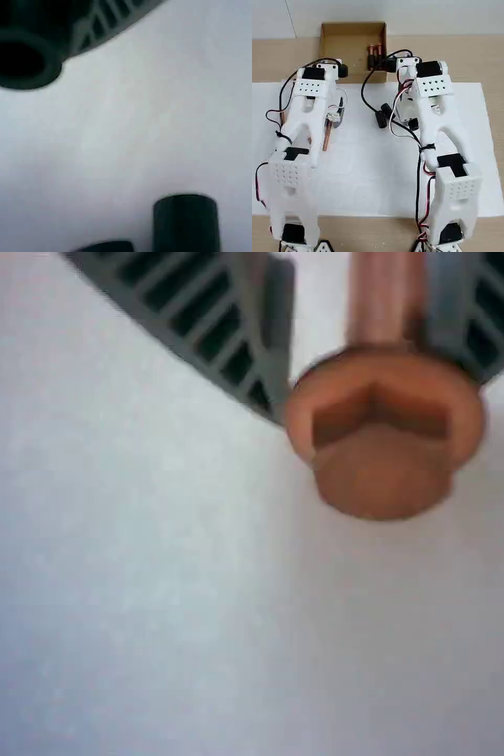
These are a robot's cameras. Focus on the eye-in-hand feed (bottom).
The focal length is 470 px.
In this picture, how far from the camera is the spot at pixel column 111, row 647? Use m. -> 0.190 meters or so.
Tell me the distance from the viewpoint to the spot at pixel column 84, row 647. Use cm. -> It's about 19.1 centimeters away.
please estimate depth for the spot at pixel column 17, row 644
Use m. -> 0.193 meters or so.
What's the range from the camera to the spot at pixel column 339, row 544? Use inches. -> It's roughly 6.2 inches from the lens.
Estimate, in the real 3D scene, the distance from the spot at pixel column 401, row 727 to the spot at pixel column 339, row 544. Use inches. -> Straight line: 3.8 inches.
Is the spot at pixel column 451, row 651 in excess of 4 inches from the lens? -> Yes
